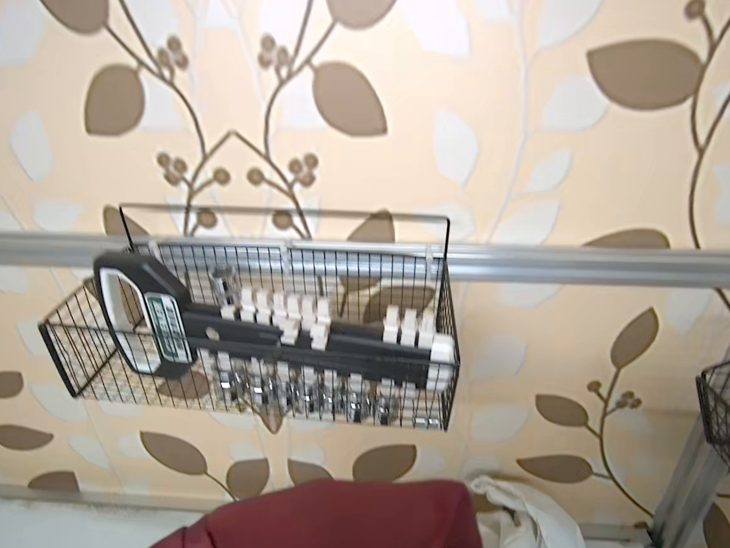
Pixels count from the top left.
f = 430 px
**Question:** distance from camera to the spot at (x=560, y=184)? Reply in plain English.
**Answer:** Close to 460 mm.

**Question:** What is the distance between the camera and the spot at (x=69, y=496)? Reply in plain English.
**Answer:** It's roughly 694 mm from the lens.

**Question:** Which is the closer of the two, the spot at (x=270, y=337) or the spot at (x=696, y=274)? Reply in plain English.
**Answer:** The spot at (x=270, y=337).

